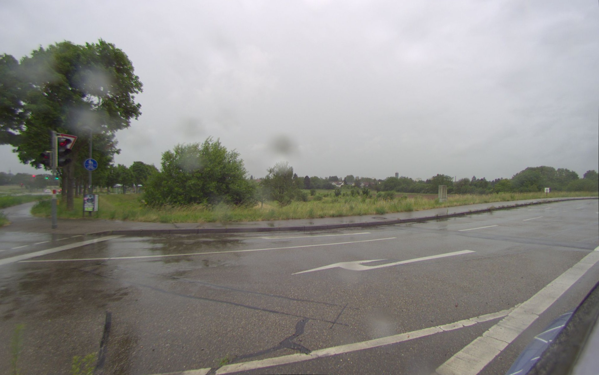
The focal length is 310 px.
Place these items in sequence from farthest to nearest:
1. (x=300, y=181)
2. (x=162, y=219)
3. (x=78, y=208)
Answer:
1. (x=300, y=181)
2. (x=78, y=208)
3. (x=162, y=219)

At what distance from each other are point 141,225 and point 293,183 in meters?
37.9

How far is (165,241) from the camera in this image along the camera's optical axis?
9.19 metres

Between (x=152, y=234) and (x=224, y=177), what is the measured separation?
40.1 ft

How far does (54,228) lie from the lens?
11981 millimetres

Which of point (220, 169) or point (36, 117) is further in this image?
point (220, 169)

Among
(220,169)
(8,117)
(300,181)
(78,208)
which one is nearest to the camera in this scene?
(8,117)

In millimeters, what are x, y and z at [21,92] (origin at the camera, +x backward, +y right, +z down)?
(-15471, -13671, -4397)

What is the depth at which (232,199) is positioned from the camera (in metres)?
21.9

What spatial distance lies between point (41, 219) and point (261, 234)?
40.0ft

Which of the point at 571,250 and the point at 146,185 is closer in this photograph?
the point at 571,250

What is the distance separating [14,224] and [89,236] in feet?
18.7

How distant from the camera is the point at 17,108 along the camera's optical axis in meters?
15.8

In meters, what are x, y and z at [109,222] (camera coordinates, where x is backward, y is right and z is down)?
(-13.29, -7.96, 1.61)

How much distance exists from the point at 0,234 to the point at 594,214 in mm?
27790

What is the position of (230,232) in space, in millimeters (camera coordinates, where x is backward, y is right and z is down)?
(-11002, -2314, 1676)

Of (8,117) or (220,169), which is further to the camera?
(220,169)

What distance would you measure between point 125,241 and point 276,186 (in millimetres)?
39512

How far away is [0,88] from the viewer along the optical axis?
1516 cm

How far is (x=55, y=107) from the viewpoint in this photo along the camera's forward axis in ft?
50.8

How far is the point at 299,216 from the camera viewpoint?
14.4m

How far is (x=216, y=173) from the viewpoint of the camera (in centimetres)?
2221

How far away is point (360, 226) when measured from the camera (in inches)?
509
